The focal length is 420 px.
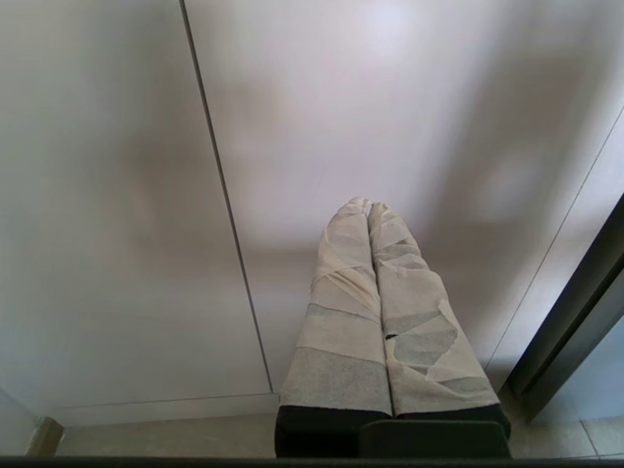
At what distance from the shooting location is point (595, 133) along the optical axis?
47.1 centimetres

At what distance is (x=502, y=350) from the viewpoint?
84.4 centimetres

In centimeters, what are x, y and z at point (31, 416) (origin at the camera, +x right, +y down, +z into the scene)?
(-59.9, 39.2, 91.6)

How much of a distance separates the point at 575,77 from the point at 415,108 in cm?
16.6

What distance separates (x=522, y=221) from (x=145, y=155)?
19.12 inches

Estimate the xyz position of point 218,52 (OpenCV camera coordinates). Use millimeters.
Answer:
(-84, -163, 386)

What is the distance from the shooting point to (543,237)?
596 millimetres

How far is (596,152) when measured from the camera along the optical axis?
1.604 ft

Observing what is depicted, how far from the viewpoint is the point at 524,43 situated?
15.47 inches

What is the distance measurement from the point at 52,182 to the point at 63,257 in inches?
5.16

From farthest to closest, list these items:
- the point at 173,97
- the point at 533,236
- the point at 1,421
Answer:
the point at 1,421 → the point at 533,236 → the point at 173,97

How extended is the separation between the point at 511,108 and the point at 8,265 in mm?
658

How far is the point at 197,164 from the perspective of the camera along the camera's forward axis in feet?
1.554

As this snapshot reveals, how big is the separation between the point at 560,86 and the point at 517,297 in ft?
1.296

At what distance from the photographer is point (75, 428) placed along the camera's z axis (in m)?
0.992

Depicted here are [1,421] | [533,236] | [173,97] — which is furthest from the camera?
[1,421]

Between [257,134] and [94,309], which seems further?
[94,309]

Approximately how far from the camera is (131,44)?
1.244ft

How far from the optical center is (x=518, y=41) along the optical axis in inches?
15.38

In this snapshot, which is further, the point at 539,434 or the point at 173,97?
the point at 539,434

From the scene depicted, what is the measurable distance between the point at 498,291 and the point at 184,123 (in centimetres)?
54.9

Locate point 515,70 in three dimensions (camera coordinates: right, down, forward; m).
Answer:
(0.202, -0.163, 0.412)

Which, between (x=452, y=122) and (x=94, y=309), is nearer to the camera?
(x=452, y=122)
